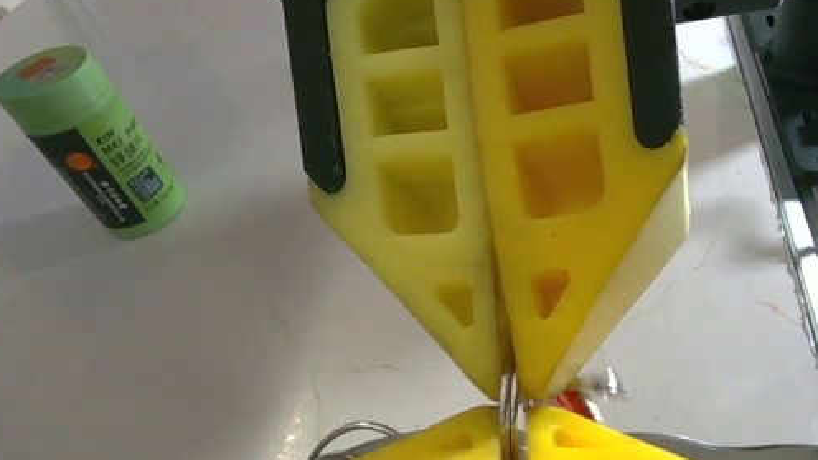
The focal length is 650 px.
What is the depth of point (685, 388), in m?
0.278
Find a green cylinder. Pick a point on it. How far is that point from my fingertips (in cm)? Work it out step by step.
Where the fingertips would meet: pixel (516, 441), depth ≈ 9.4 cm
Green cylinder: pixel (55, 93), depth ≈ 32.5 cm
Ahead = object depth − fingertip depth = 32.5 − 9.4 = 23.1 cm
Right of the fingertips ≈ -23.0 cm
Down from the fingertips ≈ -8.9 cm
Straight-line distance = √(ahead² + right² + down²) = √(23.1² + (-23.0)² + (-8.9)²) = 33.8 cm
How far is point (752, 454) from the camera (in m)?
0.249
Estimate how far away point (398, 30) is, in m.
0.091
